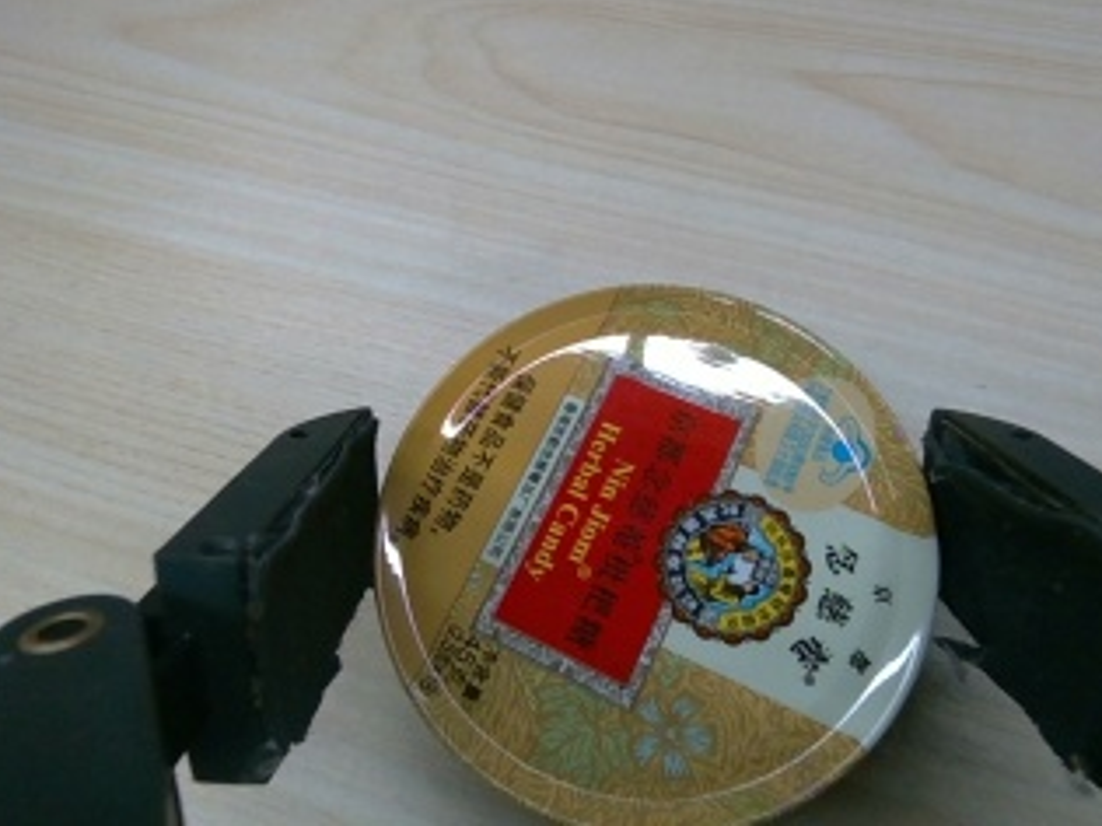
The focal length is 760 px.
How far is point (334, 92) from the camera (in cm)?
16.5
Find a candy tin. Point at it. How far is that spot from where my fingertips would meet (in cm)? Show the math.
Where the fingertips would meet: at (639, 449), depth ≈ 11.2 cm
Candy tin: at (655, 579), depth ≈ 9.2 cm
Forward = object depth − fingertip depth = 9.2 − 11.2 = -2.0 cm
Right of the fingertips ≈ 0.0 cm
Down from the fingertips ≈ 1.5 cm
Straight-line distance = √(forward² + right² + down²) = √((-2.0)² + 0.0² + 1.5²) = 2.5 cm
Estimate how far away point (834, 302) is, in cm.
13.1
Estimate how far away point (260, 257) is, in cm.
14.8
